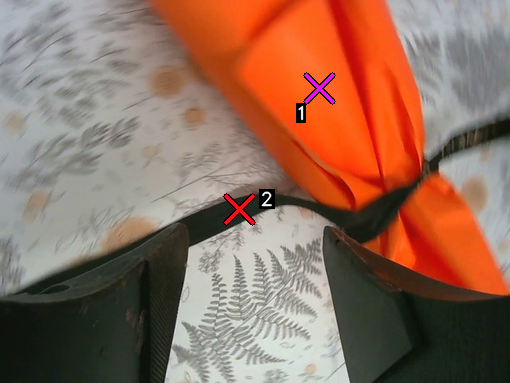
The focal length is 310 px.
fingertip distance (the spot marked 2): 0.126 metres
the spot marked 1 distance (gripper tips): 0.127 metres
